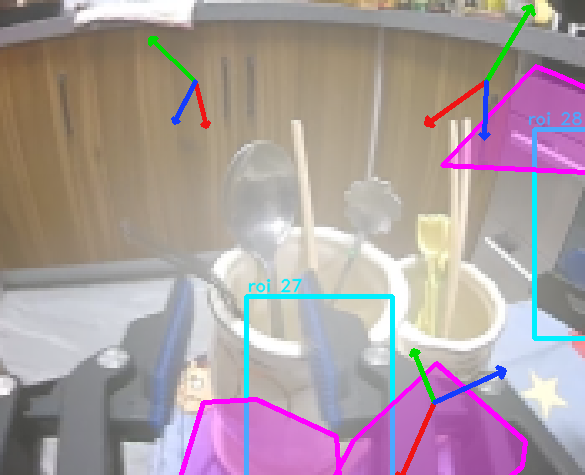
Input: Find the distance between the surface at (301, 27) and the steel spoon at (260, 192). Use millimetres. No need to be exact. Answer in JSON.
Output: {"value_mm": 863}
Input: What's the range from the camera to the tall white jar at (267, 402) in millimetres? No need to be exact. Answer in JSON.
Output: {"value_mm": 146}
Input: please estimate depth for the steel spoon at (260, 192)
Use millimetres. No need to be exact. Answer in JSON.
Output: {"value_mm": 158}
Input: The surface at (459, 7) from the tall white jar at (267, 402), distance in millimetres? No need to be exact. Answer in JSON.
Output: {"value_mm": 1374}
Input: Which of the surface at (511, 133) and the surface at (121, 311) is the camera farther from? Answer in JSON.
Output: {"value": "surface at (121, 311)"}
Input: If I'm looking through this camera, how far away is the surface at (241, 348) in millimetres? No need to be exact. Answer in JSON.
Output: {"value_mm": 139}
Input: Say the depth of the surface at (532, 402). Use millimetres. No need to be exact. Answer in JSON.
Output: {"value_mm": 260}
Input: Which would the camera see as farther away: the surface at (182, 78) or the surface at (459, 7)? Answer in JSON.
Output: {"value": "surface at (459, 7)"}
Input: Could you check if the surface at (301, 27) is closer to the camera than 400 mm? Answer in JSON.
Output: {"value": false}
